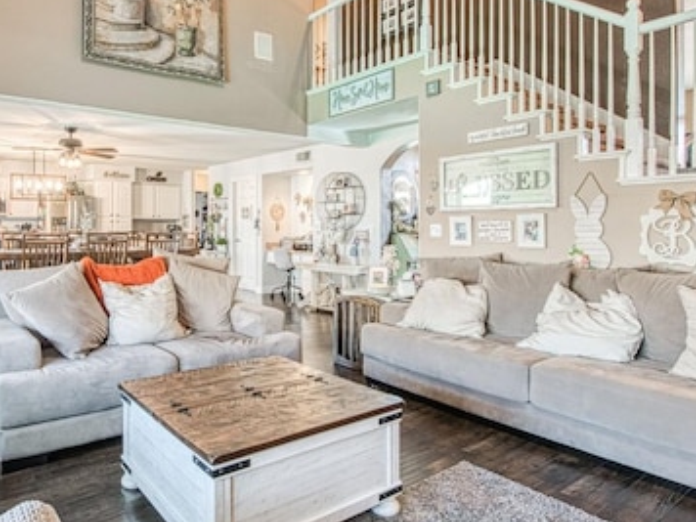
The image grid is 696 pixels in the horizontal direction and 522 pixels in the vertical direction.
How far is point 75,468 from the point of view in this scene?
7.97 ft

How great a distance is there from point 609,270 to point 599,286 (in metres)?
0.12

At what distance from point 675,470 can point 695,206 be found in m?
1.56

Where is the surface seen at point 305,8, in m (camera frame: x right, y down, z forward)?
(-0.51, -2.90, 5.74)

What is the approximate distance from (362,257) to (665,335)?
3866 millimetres

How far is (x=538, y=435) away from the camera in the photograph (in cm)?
308

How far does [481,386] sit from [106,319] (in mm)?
2261

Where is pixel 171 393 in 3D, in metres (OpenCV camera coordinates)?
(-0.78, 0.57, 2.21)

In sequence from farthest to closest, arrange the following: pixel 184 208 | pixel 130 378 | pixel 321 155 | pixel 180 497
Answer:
pixel 184 208
pixel 321 155
pixel 130 378
pixel 180 497

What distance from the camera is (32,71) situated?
148 inches

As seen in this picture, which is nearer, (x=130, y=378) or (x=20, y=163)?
(x=130, y=378)

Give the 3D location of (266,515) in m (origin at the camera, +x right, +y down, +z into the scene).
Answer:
(-0.30, 0.87, 1.84)

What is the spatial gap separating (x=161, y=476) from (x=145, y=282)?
1647 millimetres

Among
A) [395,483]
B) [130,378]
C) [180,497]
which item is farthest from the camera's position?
[130,378]

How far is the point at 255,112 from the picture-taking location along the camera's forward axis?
5.36m

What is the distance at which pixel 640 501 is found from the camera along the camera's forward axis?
8.39 feet

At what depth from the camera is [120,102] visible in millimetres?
4337

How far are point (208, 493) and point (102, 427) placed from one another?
1261mm

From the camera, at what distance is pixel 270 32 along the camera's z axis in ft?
17.8

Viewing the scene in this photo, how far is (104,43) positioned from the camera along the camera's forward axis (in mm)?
4152

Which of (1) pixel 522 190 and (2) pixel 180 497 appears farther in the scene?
(1) pixel 522 190

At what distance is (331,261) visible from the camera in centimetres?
682

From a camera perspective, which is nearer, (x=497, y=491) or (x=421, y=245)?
(x=497, y=491)
